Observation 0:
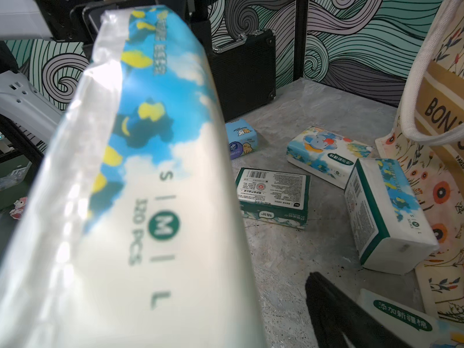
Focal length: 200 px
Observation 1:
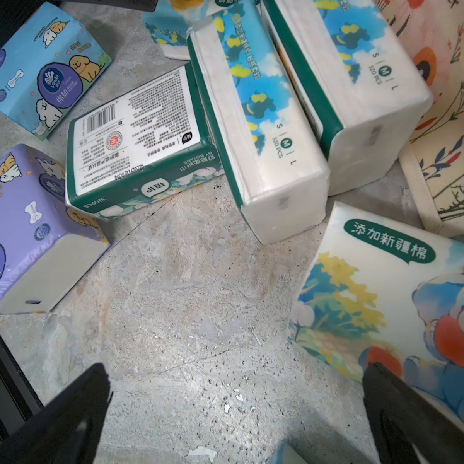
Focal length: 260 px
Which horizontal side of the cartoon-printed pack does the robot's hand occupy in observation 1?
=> right
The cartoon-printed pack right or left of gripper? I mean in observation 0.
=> right
